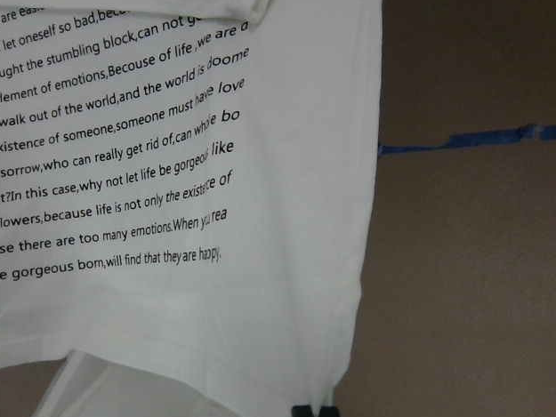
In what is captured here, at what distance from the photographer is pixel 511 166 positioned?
0.298m

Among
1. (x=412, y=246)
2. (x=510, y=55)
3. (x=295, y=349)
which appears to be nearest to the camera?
(x=295, y=349)

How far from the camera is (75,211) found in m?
0.281

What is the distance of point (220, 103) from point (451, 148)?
0.172m

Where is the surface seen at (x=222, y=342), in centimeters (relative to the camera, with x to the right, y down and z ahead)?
(-3.2, 7.7, 23.7)

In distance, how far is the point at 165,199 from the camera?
27.3cm

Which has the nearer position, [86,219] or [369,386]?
[86,219]

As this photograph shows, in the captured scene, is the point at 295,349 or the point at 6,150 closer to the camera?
the point at 295,349

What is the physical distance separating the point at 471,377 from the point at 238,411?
0.763 ft

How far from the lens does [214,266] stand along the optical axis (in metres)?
0.246

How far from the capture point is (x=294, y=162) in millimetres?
223

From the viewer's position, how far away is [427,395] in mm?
362

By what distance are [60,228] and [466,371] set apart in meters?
0.339

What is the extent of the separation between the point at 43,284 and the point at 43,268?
11mm

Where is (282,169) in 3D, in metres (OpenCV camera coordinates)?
(0.002, -0.021, 0.223)

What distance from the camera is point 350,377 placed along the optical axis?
0.376 metres

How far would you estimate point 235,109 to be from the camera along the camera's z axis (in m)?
0.251

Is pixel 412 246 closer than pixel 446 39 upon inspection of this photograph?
No

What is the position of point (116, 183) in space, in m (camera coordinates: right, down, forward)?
(-0.109, -0.017, 0.278)

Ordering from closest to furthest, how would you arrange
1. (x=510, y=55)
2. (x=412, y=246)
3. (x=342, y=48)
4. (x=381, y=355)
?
(x=342, y=48) → (x=510, y=55) → (x=412, y=246) → (x=381, y=355)

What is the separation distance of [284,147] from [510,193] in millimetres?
186

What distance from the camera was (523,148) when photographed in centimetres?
29.2

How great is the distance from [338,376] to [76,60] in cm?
26.8
